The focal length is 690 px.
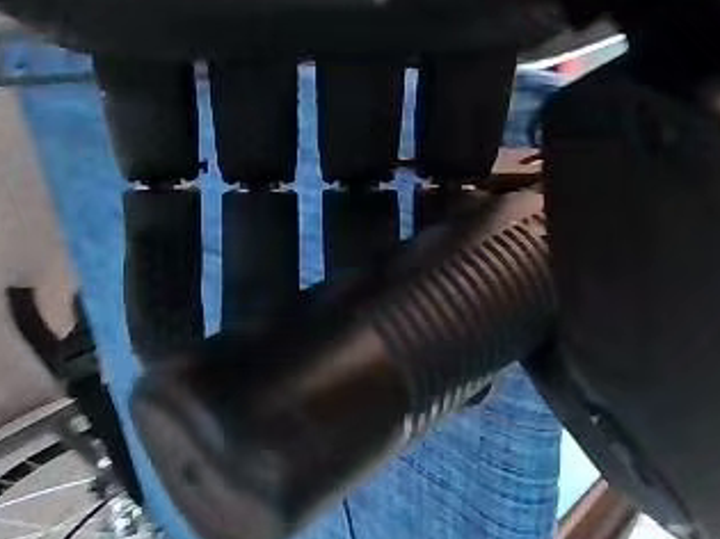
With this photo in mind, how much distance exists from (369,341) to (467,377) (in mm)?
17

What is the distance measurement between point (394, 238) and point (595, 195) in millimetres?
55

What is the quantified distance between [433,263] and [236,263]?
4.4 centimetres

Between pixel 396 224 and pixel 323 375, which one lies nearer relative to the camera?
pixel 323 375

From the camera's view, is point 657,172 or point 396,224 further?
point 396,224

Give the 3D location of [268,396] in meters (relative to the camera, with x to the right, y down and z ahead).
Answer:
(-0.013, 0.017, 0.095)

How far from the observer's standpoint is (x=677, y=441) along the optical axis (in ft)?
0.27

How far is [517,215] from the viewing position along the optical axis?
0.11 metres

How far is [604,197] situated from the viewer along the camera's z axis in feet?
0.24

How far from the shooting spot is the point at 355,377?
98 mm

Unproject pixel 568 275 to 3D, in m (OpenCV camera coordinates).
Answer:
(0.025, 0.001, 0.086)

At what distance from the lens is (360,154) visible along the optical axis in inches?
4.76

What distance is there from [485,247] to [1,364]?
909 mm

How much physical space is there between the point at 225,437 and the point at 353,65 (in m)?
0.06

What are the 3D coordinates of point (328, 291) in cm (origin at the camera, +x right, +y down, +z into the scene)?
(-0.5, 0.3, 10.7)

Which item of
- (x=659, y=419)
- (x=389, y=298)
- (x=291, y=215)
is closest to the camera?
(x=659, y=419)

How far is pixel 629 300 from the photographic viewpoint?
0.250 ft

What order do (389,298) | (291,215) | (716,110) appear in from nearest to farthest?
(716,110) → (389,298) → (291,215)

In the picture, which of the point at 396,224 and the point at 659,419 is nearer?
the point at 659,419

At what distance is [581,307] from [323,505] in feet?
0.15

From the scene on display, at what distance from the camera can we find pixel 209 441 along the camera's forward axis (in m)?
0.10

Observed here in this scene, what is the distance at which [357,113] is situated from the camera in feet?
0.38

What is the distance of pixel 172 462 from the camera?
0.10 metres
